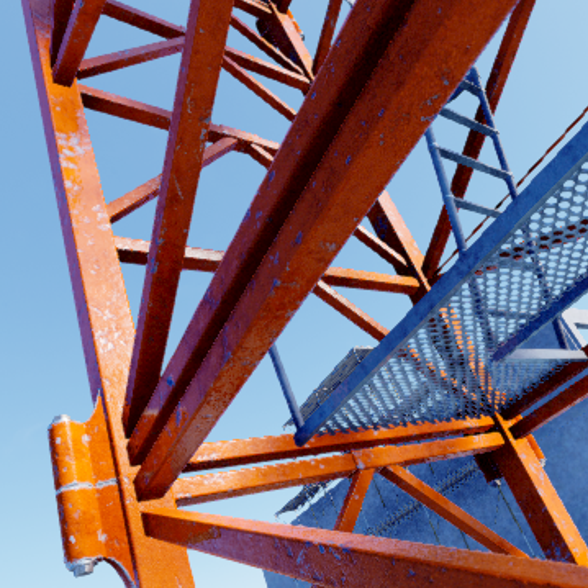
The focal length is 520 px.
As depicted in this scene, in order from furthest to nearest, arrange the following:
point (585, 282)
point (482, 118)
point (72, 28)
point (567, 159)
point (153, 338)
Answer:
point (482, 118)
point (72, 28)
point (585, 282)
point (153, 338)
point (567, 159)

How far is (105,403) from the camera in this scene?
2073 millimetres

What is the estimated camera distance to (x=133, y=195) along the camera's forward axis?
10.0 ft

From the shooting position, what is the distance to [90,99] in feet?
11.5

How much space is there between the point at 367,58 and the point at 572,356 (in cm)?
234

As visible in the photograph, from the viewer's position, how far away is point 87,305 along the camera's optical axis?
7.73 ft

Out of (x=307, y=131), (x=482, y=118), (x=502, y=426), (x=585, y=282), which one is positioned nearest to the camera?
(x=307, y=131)

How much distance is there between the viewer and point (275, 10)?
5996 millimetres

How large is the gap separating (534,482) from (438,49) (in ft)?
9.39

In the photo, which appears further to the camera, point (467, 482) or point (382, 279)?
point (467, 482)

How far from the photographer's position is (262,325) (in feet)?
4.04

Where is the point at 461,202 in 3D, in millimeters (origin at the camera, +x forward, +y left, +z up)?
(2792, -889, 470)

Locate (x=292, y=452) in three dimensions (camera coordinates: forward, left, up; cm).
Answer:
(238, 1, -75)

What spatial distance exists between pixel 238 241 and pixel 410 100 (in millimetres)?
557

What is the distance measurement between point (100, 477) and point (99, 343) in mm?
572

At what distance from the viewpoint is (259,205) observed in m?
1.22

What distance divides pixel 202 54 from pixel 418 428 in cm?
210

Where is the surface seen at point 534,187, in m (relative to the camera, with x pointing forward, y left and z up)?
(1.47, -0.68, 0.29)

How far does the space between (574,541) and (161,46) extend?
443 centimetres

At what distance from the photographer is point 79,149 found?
3023mm

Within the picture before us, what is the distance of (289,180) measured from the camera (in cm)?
112

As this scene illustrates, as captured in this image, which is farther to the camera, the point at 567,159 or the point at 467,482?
the point at 467,482

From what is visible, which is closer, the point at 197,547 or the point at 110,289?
the point at 197,547
